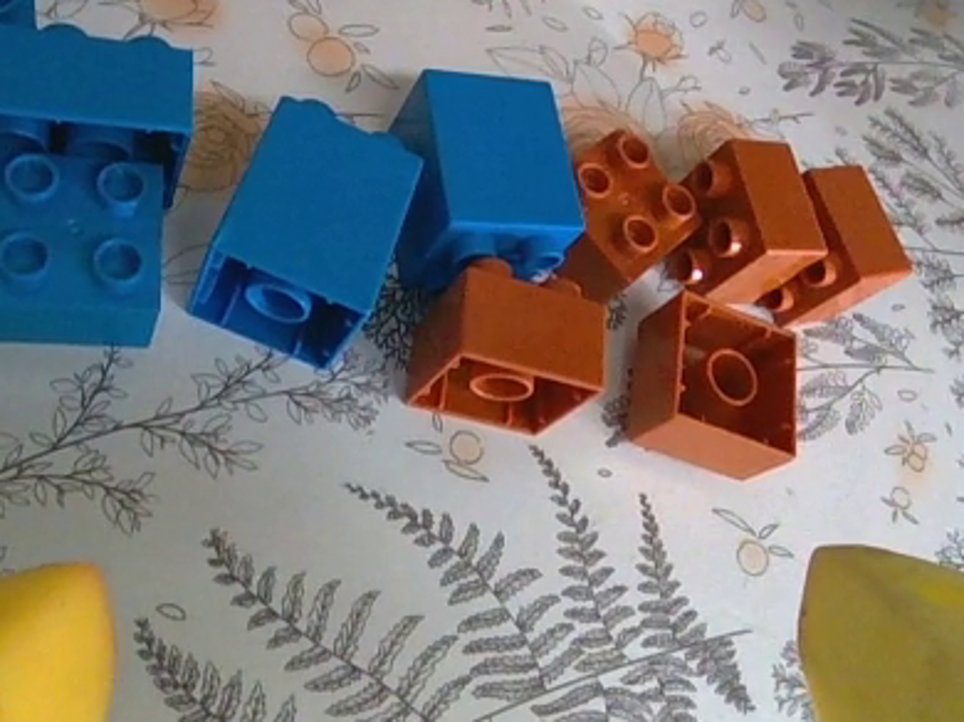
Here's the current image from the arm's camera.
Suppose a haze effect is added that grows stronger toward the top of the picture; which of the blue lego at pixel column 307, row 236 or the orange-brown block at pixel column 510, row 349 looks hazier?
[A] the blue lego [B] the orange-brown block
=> A
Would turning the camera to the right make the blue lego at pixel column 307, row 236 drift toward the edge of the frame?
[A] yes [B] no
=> A
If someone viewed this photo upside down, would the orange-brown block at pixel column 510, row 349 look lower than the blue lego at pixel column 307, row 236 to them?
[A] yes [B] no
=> B
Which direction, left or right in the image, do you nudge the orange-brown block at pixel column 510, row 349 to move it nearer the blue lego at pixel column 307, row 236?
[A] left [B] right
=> A
